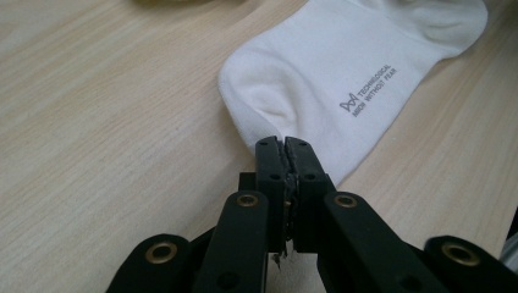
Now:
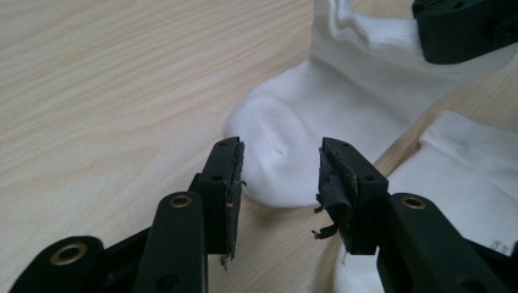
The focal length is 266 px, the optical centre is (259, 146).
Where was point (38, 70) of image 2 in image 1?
out of view
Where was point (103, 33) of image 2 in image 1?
out of view
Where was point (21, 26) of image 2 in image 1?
out of view
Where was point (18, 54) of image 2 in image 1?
out of view
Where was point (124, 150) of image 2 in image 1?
out of view
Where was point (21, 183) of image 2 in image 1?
out of view
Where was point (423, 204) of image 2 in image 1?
on the gripper
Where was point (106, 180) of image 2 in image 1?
out of view
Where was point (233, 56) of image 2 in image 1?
out of view
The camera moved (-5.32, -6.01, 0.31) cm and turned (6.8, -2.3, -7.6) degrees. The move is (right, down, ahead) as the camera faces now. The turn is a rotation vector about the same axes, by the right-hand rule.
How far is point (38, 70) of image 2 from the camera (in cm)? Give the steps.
Same point in image 1: out of view, so can't triangulate
Depth by eye ≈ 15.0 cm
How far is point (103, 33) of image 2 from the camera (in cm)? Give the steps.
Same point in image 1: out of view, so can't triangulate
Depth by eye ≈ 17.3 cm
